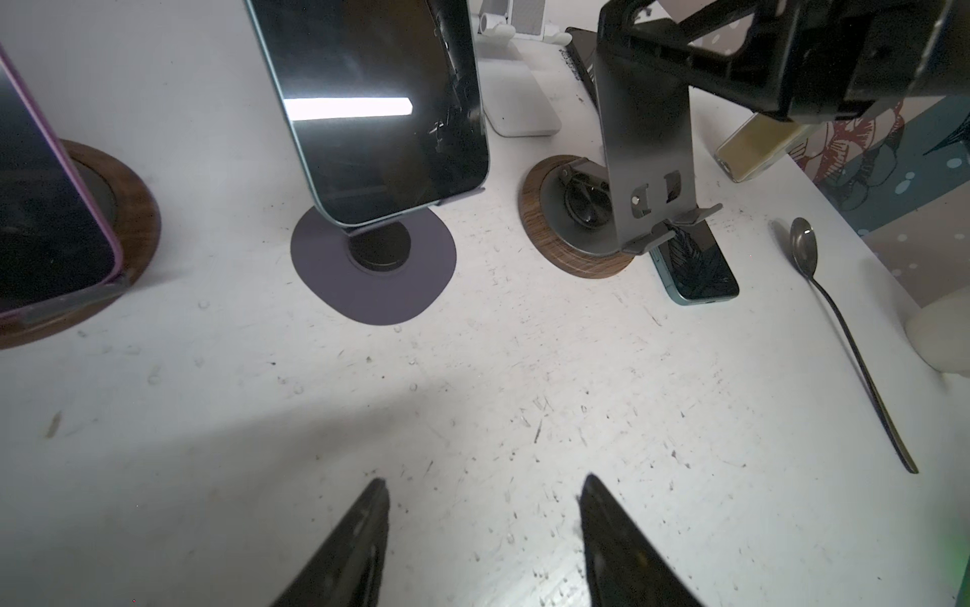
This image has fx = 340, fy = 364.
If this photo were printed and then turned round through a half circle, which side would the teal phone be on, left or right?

Left.

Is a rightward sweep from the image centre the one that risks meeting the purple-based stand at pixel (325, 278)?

No.

